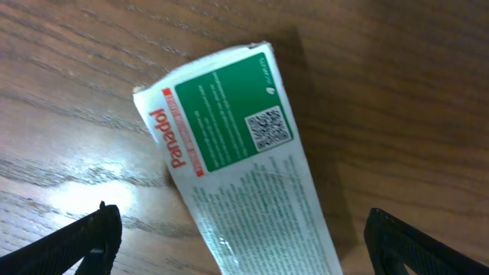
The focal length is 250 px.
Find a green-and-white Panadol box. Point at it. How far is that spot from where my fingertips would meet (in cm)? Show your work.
Where the fingertips would meet: pixel (241, 227), depth ≈ 9.5 cm
Green-and-white Panadol box: pixel (215, 109), depth ≈ 8.9 cm
Ahead = object depth - fingertip depth = 8.9 - 9.5 = -0.6 cm
Right of the fingertips ≈ -1.0 cm
Down from the fingertips ≈ -4.5 cm
Distance = sqrt(ahead^2 + right^2 + down^2) = sqrt((-0.6)^2 + (-1.0)^2 + (-4.5)^2) = 4.6 cm
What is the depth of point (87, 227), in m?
0.076
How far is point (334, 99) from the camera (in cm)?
11.6
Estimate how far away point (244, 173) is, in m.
0.095
